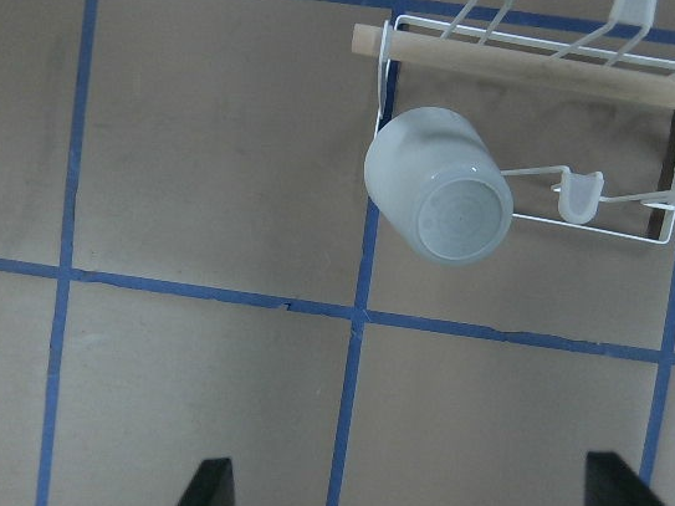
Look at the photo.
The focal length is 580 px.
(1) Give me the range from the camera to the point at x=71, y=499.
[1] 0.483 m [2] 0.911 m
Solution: 1
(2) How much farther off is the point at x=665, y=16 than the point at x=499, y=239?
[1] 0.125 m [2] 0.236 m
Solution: 1
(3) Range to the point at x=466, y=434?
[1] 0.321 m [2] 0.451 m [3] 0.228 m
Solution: 2
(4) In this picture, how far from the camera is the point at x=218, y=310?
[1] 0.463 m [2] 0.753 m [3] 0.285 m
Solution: 1
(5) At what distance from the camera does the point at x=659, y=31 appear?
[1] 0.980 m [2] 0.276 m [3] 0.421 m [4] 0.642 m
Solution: 3
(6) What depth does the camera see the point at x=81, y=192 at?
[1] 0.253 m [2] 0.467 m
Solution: 2
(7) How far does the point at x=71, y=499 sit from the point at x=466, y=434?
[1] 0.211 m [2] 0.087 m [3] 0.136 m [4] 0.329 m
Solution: 4
